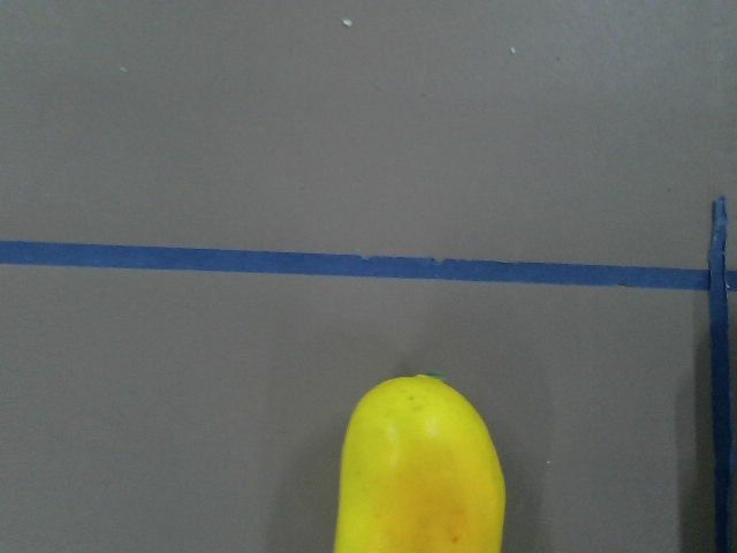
What's the camera depth reading for the surface at (229, 122), in cm? Number only. -> 25.8
Let me know whether the surface at (447, 265) is farther from the camera than 35 centimeters. (Y/N) -> N
how far is the surface at (264, 269) from the surface at (76, 339) in real life
(in cm) Number only. -> 9.1
The surface at (86, 158) is how far from the camera, in cm? Number only. -> 25.2
For this image, determine the depth of the surface at (511, 376). (in cm) Number only. -> 25.5
Estimate depth: the surface at (48, 509). (in cm) Number only. -> 23.6
Find the depth of the surface at (76, 339). (in cm) Number only. -> 24.4
